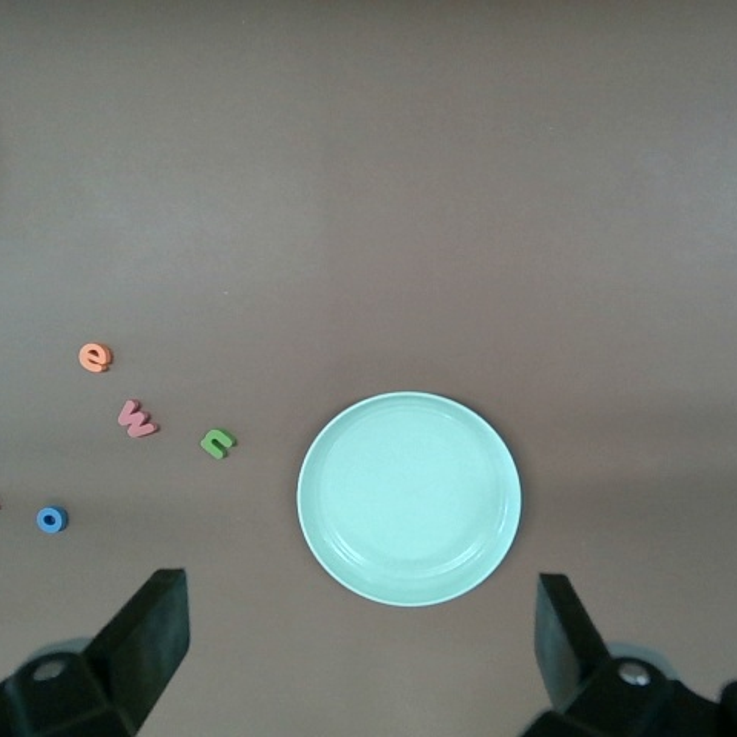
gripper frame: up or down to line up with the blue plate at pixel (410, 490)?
Move the gripper down.

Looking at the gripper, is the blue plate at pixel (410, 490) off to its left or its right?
Should be right.

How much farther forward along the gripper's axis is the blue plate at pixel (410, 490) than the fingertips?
37.2 cm or so.

